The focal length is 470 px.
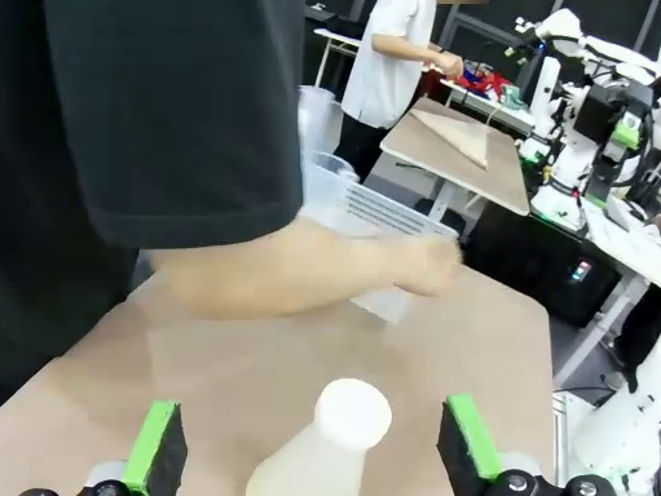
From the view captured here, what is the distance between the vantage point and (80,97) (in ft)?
0.681

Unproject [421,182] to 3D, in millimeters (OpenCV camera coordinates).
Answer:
(701, -510, 3562)

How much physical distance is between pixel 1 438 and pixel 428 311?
0.603 meters

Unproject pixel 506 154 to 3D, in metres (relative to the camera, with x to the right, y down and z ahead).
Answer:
(0.867, -0.470, 2.172)

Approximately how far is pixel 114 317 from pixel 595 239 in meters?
1.657

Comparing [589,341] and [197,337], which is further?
[589,341]

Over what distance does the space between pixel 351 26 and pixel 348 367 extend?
14.031 feet

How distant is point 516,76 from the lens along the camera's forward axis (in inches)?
160.90

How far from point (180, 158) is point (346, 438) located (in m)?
0.197

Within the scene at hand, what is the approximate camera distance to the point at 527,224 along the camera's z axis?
178.3 cm

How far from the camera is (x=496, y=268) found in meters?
1.934

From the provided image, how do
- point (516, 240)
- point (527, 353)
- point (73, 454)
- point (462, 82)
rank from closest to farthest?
point (73, 454), point (527, 353), point (516, 240), point (462, 82)

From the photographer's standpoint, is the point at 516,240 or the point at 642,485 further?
the point at 516,240

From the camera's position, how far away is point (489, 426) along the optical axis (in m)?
0.551

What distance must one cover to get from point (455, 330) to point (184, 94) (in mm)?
589

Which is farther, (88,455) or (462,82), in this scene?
(462,82)

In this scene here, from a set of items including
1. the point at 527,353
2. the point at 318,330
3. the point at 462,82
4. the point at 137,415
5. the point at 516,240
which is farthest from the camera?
the point at 462,82

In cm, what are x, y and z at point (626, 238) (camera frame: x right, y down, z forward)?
(127.0, -6.2, 173.0)

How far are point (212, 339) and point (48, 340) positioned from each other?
196 mm

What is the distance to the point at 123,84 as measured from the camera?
0.204m

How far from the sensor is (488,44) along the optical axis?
13.230 ft

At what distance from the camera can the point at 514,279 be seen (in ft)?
6.187

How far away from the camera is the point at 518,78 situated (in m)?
4.075
